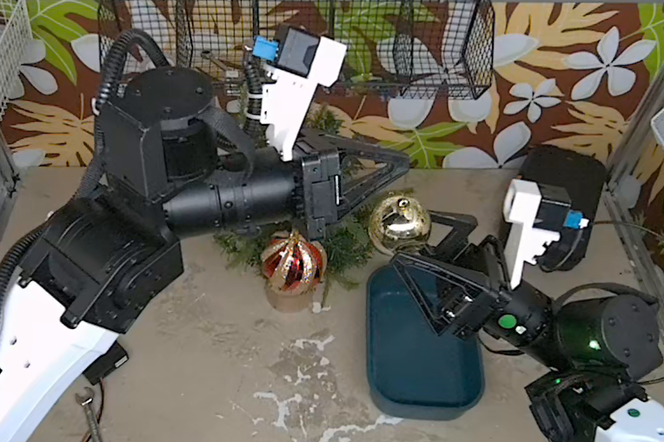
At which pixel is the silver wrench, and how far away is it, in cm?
(84, 396), 93.9 cm
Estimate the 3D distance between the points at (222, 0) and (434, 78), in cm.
40.0
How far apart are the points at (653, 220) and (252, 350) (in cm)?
77.7
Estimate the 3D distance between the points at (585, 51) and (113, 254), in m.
0.962
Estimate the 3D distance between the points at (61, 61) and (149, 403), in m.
0.587
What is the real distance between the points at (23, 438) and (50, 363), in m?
0.064
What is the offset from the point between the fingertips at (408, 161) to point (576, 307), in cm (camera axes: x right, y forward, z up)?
15.3, 4.4, -12.0
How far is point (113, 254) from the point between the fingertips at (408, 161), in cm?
24.0
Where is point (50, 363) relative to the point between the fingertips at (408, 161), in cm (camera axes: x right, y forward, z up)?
-24.5, -10.5, -13.8
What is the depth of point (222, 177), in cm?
45.1
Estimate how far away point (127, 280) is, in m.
0.404
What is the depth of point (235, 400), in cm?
94.5
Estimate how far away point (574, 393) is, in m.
0.583
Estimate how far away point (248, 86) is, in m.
0.451
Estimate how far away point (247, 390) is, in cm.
95.5
